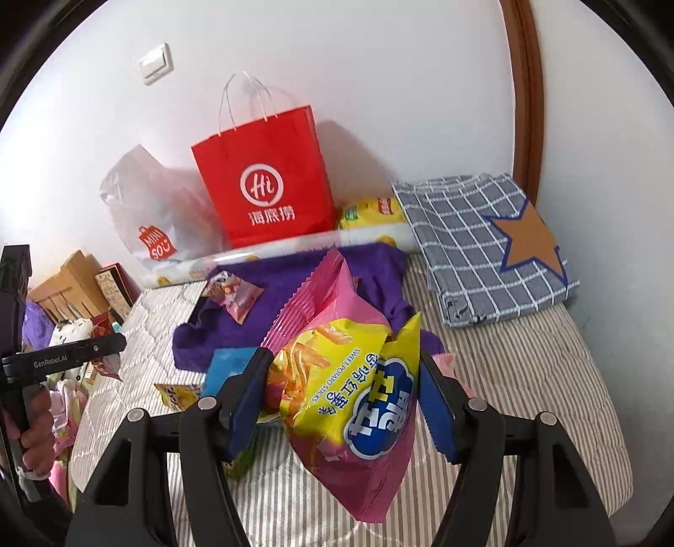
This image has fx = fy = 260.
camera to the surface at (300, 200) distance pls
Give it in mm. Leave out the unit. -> 450
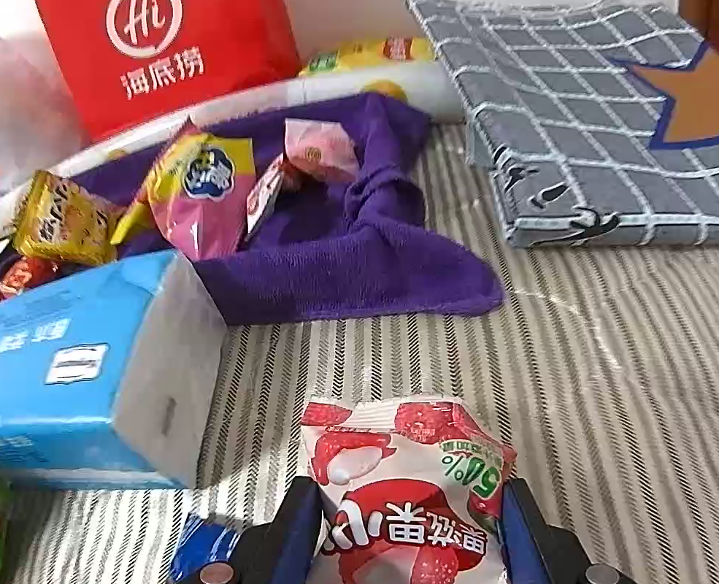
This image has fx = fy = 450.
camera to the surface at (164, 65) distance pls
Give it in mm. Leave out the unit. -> 366
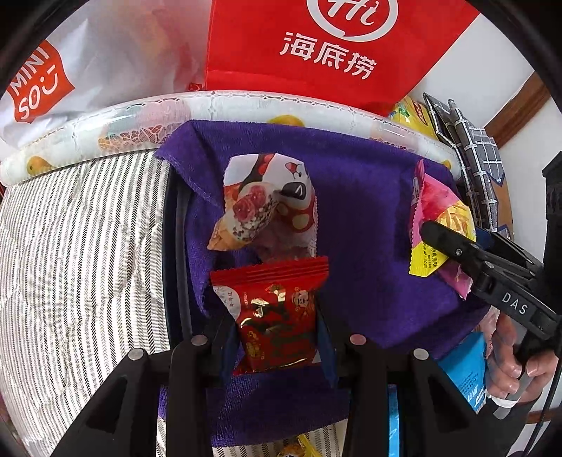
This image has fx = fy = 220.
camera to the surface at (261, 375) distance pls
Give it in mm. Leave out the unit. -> 115
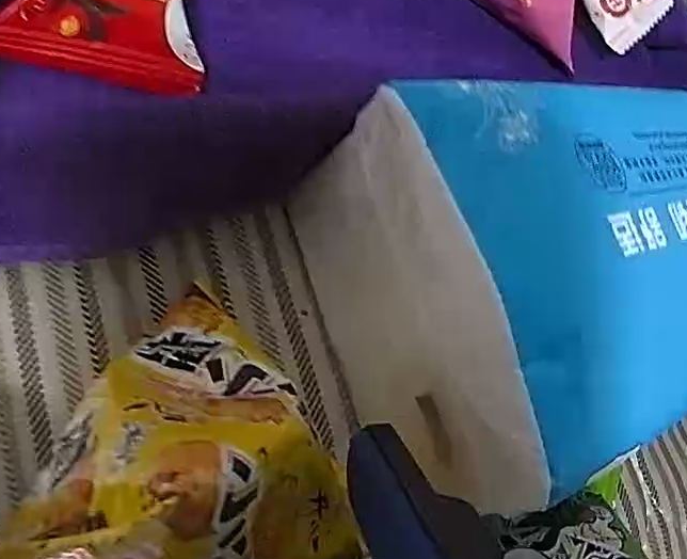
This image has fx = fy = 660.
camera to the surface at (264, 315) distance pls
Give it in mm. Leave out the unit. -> 157
